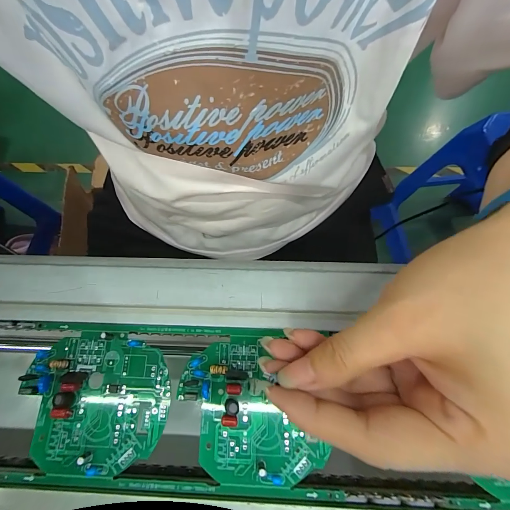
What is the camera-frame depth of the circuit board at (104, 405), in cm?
18.8
